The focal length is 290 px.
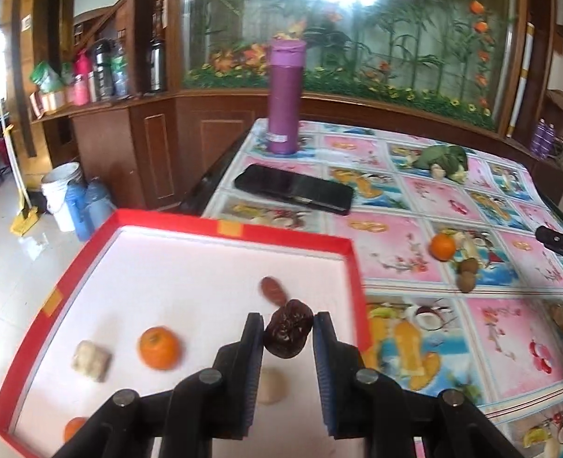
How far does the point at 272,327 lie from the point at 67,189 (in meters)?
1.719

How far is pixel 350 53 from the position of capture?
1.198 meters

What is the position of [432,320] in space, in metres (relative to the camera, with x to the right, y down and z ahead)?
(0.147, 0.087, 0.241)

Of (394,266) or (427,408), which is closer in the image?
(427,408)

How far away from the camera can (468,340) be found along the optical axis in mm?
220

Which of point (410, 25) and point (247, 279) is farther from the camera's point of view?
point (410, 25)

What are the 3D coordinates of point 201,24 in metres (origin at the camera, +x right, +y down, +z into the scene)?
(-0.409, -1.048, 1.149)

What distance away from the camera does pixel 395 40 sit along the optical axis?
112.4 centimetres

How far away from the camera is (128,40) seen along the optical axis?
109.1cm

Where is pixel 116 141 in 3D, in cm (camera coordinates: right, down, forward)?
(-86.5, -47.0, 128.0)

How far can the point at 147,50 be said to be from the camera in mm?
1204

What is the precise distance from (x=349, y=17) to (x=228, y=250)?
136.5 cm

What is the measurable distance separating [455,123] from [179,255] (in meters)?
1.494

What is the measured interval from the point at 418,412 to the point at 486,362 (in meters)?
0.220

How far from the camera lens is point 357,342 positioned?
20.6cm

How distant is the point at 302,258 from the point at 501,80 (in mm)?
1693

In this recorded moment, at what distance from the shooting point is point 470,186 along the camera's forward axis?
518mm

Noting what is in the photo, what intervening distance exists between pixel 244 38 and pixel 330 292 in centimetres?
137.0

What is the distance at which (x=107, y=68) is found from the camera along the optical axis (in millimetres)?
1256

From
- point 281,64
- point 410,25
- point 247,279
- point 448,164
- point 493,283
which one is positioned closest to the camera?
point 247,279

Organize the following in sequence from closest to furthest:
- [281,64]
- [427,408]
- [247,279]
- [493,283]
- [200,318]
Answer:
[427,408], [200,318], [247,279], [493,283], [281,64]

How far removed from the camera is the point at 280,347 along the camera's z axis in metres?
0.110
